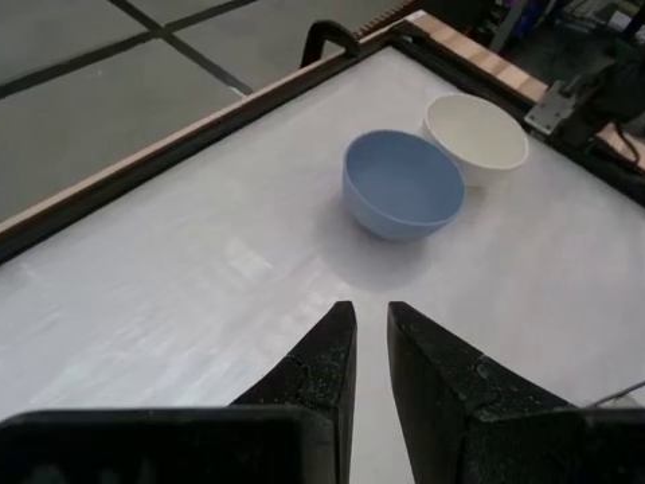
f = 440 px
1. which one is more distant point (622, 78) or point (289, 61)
Point (289, 61) is the more distant one.
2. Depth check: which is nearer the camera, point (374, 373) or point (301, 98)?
Point (374, 373) is closer.
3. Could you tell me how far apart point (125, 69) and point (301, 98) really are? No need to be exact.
Estimated: 173 centimeters.
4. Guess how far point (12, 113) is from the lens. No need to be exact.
172 centimeters or so.
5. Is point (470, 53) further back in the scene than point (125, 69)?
No
